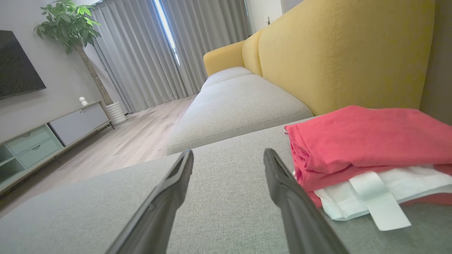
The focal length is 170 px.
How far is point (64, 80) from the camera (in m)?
2.474
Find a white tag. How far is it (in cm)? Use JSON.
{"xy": [390, 218], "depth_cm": 15.3}
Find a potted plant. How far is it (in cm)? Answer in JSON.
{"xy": [66, 27], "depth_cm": 237.8}
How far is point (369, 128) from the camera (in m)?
0.212
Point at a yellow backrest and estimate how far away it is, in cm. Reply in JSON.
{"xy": [344, 48], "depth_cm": 45.1}
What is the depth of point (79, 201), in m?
0.360
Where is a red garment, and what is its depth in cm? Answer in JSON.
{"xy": [357, 140], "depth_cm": 20.4}
